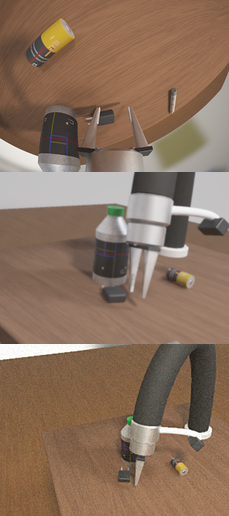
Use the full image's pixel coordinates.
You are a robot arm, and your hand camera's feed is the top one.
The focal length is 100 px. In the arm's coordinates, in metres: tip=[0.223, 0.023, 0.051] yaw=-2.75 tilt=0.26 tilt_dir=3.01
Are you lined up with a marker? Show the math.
Marker: pixel (173, 100)
Spot straight below the gripper: (112, 102)
Offset right in the image ≈ 0.144 m
Offset up in the image ≈ -0.025 m (measured in the arm's xy plane; from this camera angle, the point appears above the landing spot)
Image right, in the arm's axes = (cos(yaw), sin(yaw)) = (cos(-2.75), sin(-2.75)) = (-0.924, -0.382)
Image up, in the arm's axes = (-sin(yaw), cos(yaw)) = (0.382, -0.924)
Move = offset right × image right + offset up × image up = 0.144 × (-0.924, -0.382) + (-0.025) × (0.382, -0.924) = (-0.143, -0.032) m
Goal = tip + move = (0.223, 0.023) + (-0.143, -0.032) = (0.080, -0.009) m
Length of the move = √((-0.143)² + (-0.032)²) = 0.147 m
Lined up (within 0.02 m)? 0.147 ≥ 0.02, so no
